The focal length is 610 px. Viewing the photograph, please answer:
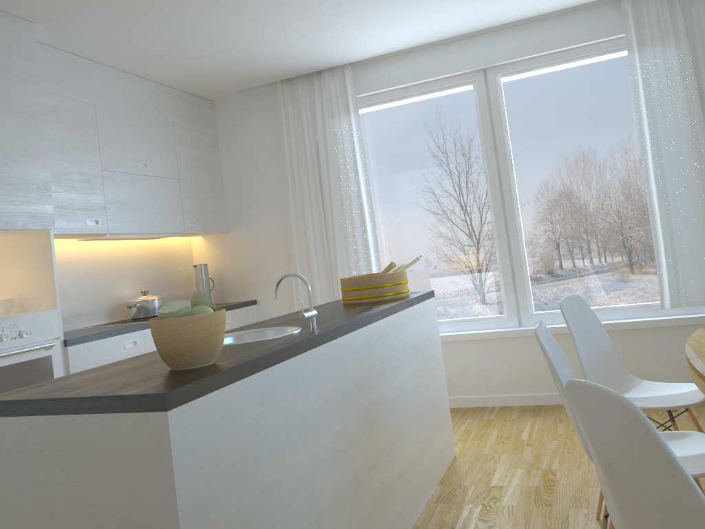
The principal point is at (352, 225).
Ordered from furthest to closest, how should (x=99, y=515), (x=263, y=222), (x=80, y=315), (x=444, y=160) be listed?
(x=263, y=222) → (x=444, y=160) → (x=80, y=315) → (x=99, y=515)

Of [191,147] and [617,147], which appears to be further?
[191,147]

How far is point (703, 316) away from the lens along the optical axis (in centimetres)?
390

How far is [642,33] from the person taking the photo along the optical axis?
4.06 metres

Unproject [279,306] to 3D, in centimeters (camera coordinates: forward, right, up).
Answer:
(507, -61, -67)

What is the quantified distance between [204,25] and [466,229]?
233cm

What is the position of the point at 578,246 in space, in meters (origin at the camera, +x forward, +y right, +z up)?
(4.31, 1.60, -0.14)

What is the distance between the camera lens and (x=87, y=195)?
12.6 ft

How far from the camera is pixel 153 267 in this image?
16.0 feet

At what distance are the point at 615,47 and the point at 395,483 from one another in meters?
3.27

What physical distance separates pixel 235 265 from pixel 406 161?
1717mm

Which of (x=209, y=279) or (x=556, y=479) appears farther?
(x=209, y=279)

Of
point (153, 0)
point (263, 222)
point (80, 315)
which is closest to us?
point (153, 0)

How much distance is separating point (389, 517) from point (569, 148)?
2925 mm

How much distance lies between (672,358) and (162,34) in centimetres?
387

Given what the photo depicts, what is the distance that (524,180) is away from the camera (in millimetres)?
4443

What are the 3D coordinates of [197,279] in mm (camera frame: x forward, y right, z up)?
(5099, -1299, -446)

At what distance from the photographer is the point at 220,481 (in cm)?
145

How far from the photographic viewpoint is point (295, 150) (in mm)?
4968

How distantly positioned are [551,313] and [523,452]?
1243mm

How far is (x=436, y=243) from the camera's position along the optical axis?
15.4ft

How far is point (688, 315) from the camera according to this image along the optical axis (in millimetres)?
4006

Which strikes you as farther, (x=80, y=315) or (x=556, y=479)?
(x=80, y=315)
